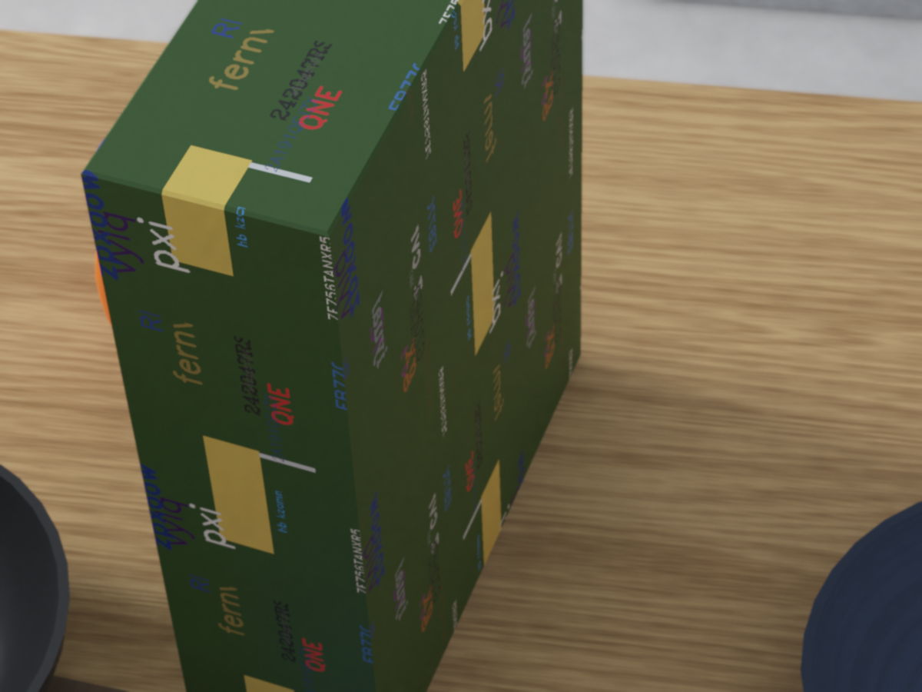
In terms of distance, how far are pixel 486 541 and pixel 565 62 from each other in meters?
0.148

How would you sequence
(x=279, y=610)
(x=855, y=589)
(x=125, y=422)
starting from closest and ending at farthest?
1. (x=279, y=610)
2. (x=855, y=589)
3. (x=125, y=422)

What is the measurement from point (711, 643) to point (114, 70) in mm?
322

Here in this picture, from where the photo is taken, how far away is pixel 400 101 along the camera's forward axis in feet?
1.839

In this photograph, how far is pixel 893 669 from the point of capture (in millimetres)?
710

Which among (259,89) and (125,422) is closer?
(259,89)

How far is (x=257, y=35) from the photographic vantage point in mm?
577

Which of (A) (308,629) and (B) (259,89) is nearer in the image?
(B) (259,89)

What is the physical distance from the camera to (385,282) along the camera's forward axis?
58.1 cm

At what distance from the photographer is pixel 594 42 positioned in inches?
84.46

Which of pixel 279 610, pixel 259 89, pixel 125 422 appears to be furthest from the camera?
pixel 125 422

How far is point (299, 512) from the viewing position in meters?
0.615

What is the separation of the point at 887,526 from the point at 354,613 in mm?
169

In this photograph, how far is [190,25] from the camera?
58.0 centimetres

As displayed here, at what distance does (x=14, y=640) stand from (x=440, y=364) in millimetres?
165

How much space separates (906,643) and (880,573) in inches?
0.83

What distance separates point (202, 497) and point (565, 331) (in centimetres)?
18.0

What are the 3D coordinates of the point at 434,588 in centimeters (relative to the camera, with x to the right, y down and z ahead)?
(-0.7, 6.8, 69.6)

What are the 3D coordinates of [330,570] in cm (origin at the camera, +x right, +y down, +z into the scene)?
(-3.3, 5.6, 62.9)

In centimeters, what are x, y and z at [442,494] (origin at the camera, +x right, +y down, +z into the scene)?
(-0.5, 4.0, 67.8)

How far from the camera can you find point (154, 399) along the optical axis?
23.72 inches

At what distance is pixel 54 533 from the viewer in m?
0.706

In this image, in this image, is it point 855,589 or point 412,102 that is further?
point 855,589
